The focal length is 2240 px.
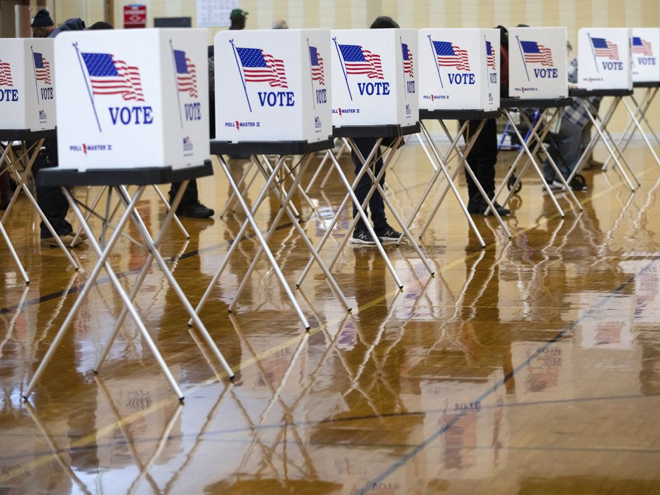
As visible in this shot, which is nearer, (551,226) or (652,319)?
(652,319)

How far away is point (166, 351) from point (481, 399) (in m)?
2.15

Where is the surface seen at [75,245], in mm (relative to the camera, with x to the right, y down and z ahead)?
(-1866, -12, 16390)

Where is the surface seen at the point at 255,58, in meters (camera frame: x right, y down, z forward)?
(-0.35, -0.89, 10.57)

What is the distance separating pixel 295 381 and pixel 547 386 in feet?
3.37

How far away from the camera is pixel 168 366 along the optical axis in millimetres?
9484

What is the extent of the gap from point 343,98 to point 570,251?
301cm

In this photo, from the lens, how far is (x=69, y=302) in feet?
40.4

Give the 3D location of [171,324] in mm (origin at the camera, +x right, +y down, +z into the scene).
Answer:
(-785, 382, 11078)

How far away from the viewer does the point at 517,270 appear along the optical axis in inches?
537

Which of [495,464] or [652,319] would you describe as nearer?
[495,464]

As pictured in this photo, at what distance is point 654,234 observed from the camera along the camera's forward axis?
16.3m

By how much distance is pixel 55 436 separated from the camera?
764 centimetres

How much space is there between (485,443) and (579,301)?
454cm

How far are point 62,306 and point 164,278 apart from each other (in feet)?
5.19

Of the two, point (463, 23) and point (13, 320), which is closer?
point (13, 320)

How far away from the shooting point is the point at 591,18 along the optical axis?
3438cm

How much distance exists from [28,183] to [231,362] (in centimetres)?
1327

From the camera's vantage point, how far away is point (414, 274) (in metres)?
13.5

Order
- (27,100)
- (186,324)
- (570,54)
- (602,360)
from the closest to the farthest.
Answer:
(602,360) → (186,324) → (27,100) → (570,54)

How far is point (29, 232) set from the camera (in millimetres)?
17999

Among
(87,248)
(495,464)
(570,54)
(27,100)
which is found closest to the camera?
(495,464)

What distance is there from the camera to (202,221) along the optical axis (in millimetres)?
19015
